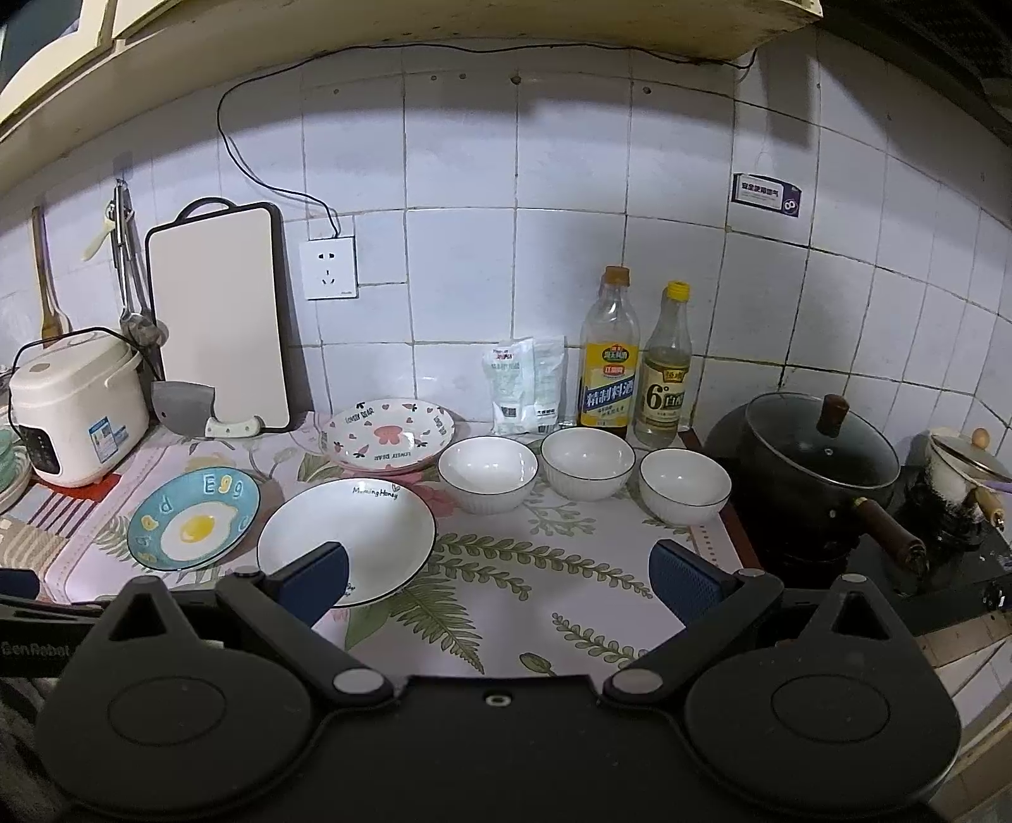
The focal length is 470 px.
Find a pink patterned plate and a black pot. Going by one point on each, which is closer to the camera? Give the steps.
Pink patterned plate: pixel (388, 435), depth ≈ 70.7 cm
Black pot: pixel (823, 473), depth ≈ 46.1 cm
Comparison: 46.1 < 70.7
Closer: black pot
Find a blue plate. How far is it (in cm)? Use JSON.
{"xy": [198, 515], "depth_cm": 53.3}
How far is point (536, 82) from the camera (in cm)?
48.5
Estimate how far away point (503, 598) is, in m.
0.450
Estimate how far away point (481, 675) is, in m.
0.375
